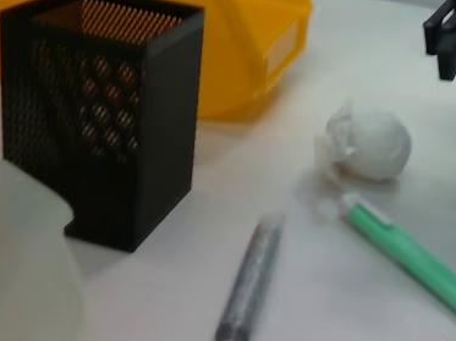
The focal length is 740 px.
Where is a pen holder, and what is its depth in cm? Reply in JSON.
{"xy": [99, 62], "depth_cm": 33.2}
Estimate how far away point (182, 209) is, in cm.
40.8
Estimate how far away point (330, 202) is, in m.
0.44
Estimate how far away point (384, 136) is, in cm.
44.4
